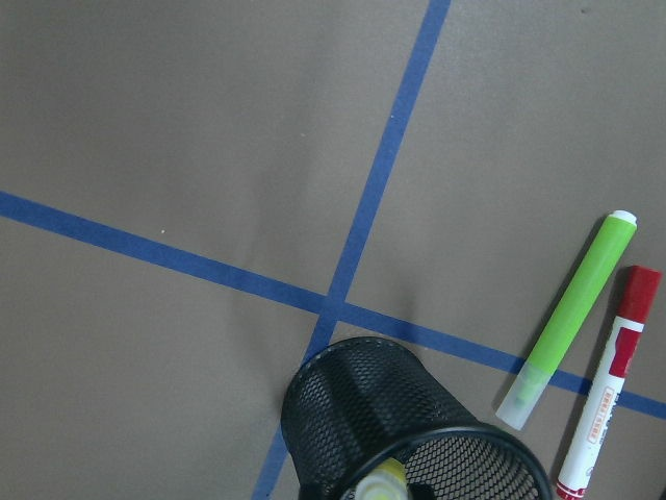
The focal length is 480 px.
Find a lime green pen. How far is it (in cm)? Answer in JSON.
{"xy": [618, 228], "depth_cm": 26.1}
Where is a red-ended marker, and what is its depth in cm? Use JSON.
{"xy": [643, 280], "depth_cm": 27.0}
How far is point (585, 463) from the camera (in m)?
0.28
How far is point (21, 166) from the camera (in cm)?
20.1
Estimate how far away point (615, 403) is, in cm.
27.7
